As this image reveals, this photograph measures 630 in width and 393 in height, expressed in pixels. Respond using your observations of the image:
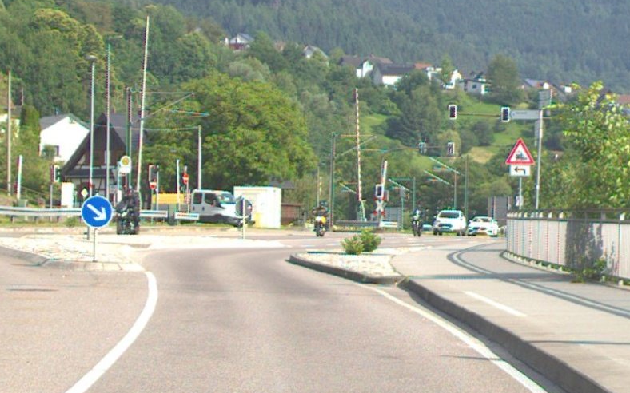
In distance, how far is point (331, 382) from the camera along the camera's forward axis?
2145 centimetres

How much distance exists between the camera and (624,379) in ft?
64.1

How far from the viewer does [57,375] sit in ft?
71.3

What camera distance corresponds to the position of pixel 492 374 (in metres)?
22.7

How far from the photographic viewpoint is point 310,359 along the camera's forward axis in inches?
961

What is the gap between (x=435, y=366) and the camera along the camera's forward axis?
78.5 feet

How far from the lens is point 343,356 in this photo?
81.6ft

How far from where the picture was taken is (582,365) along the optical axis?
2258 cm
